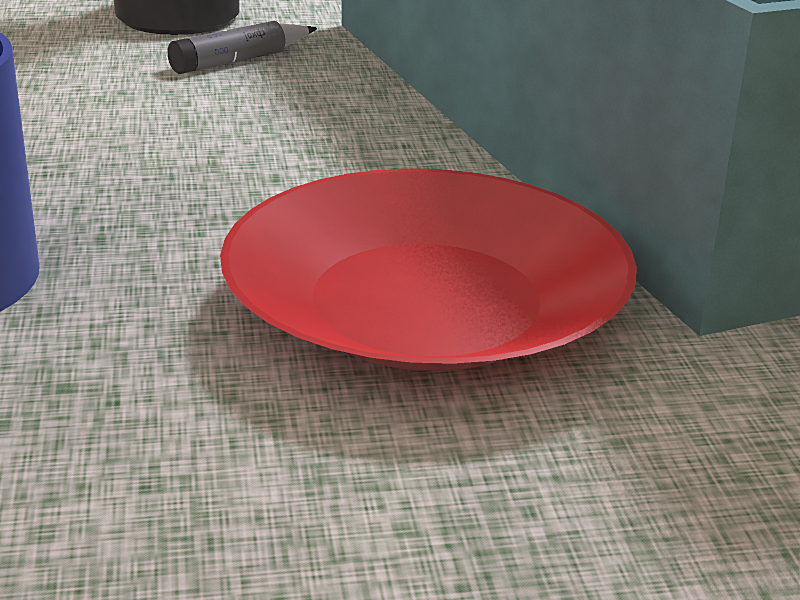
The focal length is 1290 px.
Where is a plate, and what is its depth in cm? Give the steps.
Position in the image: (428, 267)
Endpoints: (221, 262), (635, 276)
Size in the image = sqrt((635 - 221)**2 + (276 - 262)**2) = 414 px
Real size ~ 14.8 cm
Depth = focal length * real size / size in the image = 1290 * 14.8 / 414 = 46.1 cm
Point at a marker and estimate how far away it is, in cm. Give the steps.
Position in the image: (233, 45)
Endpoints: (239, 28), (245, 59)
Size in the image = sqrt((245 - 239)**2 + (59 - 28)**2) = 32 px
Real size ~ 1.7 cm
Depth = focal length * real size / size in the image = 1290 * 1.7 / 32 = 68.5 cm
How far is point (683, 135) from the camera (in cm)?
45.8
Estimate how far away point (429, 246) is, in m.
0.517
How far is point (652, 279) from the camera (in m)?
0.494
